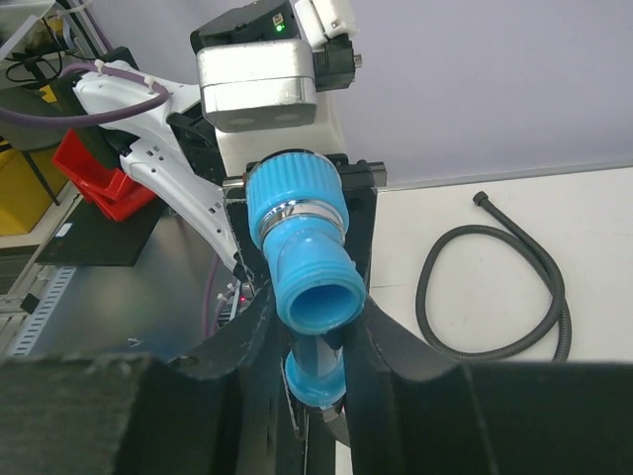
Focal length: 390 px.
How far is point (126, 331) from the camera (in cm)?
61.5
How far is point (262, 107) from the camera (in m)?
0.14
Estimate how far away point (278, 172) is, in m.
0.13
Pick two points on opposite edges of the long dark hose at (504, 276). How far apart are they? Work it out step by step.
Physical size ≈ 18.8 cm
Edge pixels: (419, 277), (561, 276)
Size in the image = √((561 - 419)² + (277 - 276)²) = 142 px
